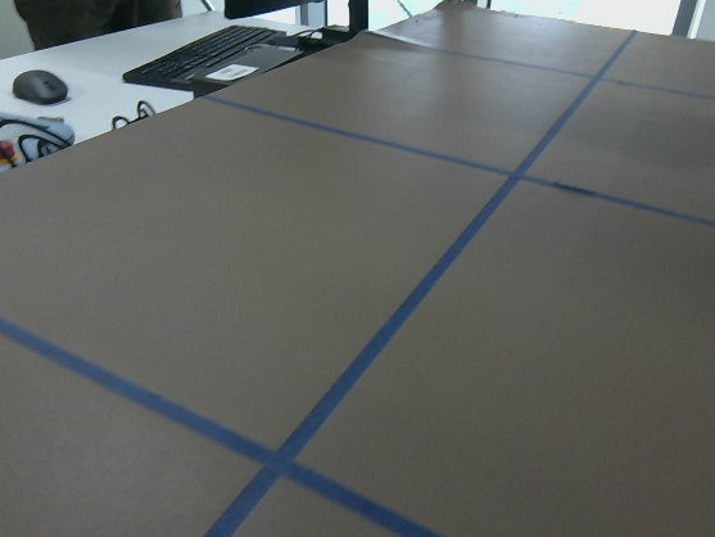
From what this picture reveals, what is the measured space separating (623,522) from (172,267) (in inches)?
12.90

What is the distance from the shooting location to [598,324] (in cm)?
39.6

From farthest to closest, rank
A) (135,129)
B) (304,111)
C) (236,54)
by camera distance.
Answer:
1. (236,54)
2. (304,111)
3. (135,129)

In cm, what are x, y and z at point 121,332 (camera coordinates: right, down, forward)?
(-14.9, 4.0, 37.9)

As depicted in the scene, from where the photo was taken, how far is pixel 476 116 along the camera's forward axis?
718 mm

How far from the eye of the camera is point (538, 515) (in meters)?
0.277

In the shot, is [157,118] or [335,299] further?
[157,118]

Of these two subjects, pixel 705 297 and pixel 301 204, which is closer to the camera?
pixel 705 297

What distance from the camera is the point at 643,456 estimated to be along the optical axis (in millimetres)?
307

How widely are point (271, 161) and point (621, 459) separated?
0.420 meters

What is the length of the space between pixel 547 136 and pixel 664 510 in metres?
0.476

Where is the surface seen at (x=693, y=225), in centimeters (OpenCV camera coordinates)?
(29.2, -3.7, 51.0)

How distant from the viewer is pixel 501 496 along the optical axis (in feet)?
0.937

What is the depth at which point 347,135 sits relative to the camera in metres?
0.656

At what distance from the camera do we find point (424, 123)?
0.692 m

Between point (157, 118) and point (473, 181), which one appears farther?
point (157, 118)

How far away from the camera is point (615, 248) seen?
475mm

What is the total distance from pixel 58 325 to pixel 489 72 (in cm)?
70.2

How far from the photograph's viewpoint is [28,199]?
51.8 cm

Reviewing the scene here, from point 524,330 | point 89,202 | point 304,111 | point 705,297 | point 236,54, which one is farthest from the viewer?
point 236,54

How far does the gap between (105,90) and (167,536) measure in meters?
0.967

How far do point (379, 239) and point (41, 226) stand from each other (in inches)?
10.63

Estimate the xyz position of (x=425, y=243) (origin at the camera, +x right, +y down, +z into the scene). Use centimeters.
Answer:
(5.4, -2.0, 47.5)
